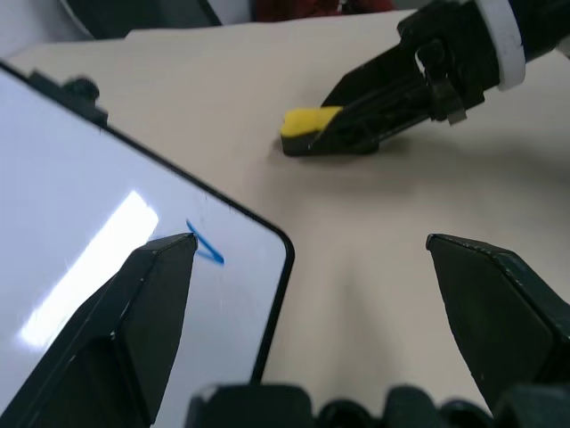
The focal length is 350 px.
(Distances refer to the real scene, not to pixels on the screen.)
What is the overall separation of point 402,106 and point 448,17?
0.046 metres

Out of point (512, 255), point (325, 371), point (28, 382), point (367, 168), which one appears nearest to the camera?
point (28, 382)

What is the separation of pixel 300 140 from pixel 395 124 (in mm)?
59

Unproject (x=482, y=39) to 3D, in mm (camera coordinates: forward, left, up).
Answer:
(167, -95, 85)

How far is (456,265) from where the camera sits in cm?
8.9

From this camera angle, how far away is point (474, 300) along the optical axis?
0.079m

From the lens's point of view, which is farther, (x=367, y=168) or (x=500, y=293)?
(x=367, y=168)

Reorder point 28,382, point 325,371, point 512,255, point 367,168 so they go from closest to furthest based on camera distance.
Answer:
point 28,382 < point 512,255 < point 325,371 < point 367,168

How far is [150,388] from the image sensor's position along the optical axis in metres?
0.070

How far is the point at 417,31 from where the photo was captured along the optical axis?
0.174 meters

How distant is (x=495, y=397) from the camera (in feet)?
0.242

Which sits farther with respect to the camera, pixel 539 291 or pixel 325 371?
pixel 325 371

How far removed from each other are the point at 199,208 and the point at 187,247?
53mm

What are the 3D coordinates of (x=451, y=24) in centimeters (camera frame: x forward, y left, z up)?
(16.7, -8.0, 9.3)

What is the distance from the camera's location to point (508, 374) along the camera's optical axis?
0.230 feet

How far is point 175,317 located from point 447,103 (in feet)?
0.557

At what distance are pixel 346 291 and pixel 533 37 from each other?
149mm

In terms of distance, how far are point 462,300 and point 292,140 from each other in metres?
0.163

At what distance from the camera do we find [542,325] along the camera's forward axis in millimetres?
61

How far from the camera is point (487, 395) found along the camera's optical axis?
0.077 metres

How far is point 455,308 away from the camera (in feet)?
0.294

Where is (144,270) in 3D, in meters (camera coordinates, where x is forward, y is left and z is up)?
(0.068, 0.027, -0.010)

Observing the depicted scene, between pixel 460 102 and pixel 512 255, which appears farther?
pixel 460 102
